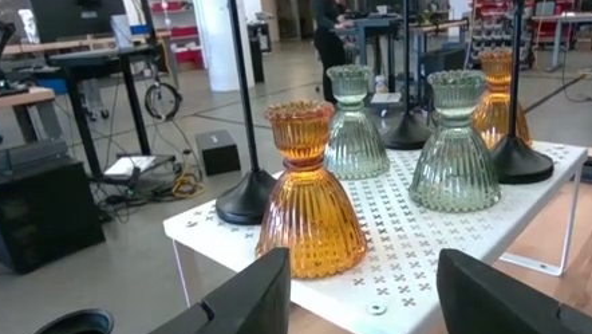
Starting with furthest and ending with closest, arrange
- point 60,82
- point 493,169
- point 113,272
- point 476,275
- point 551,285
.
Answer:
point 60,82
point 113,272
point 551,285
point 493,169
point 476,275

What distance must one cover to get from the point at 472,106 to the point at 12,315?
224.0cm

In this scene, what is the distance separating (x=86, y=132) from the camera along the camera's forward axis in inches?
120.74

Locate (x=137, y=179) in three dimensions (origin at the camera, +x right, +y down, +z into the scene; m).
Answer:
(-1.117, 0.090, 3.153)

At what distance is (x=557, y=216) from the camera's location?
1.846 feet

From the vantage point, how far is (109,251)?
7.871ft

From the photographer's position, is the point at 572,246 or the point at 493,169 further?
the point at 572,246

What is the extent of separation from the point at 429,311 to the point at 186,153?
11.493 feet

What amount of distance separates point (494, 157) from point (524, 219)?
6.4 centimetres

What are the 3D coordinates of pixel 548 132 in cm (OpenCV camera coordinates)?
(198.1, -27.5, 327.3)

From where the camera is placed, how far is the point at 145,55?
10.337 ft

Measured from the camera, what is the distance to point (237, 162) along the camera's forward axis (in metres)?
3.412

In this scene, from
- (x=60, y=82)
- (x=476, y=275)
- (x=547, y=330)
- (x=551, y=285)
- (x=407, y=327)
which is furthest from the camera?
(x=60, y=82)

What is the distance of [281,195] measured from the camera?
26.0 cm

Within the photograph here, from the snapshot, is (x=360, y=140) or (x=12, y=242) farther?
(x=12, y=242)

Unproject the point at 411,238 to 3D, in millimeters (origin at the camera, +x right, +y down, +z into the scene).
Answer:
(81, 49, 295)

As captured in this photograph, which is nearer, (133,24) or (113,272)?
(113,272)

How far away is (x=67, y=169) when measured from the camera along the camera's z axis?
92.06 inches

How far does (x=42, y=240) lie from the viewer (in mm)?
2293

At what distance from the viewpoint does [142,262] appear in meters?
2.248

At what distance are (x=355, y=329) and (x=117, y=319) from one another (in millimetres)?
1868

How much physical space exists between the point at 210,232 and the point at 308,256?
0.344ft

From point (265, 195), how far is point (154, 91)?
10.601 feet
